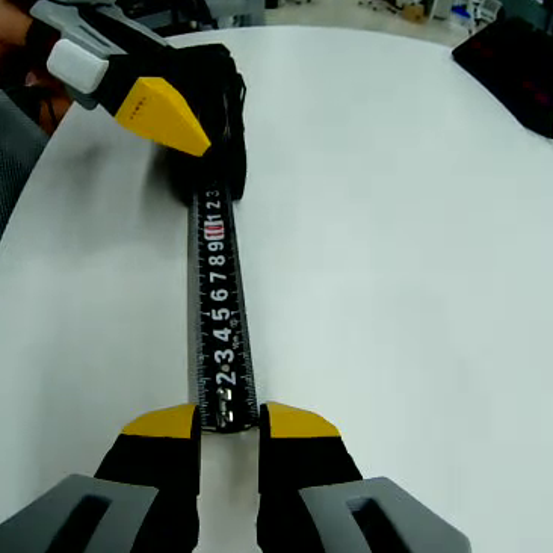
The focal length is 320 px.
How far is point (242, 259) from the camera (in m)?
0.176
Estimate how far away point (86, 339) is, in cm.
15.3
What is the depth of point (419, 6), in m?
2.411
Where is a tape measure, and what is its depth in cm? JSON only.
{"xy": [224, 366], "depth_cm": 11.9}
